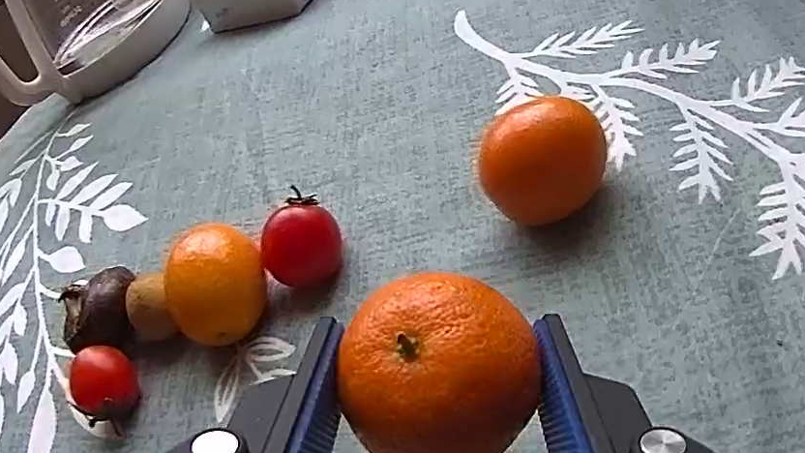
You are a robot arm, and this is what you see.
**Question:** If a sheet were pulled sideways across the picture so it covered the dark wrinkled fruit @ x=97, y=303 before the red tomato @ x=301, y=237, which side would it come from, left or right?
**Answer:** left

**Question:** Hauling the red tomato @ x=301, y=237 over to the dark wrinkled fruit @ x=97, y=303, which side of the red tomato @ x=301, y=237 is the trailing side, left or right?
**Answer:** right

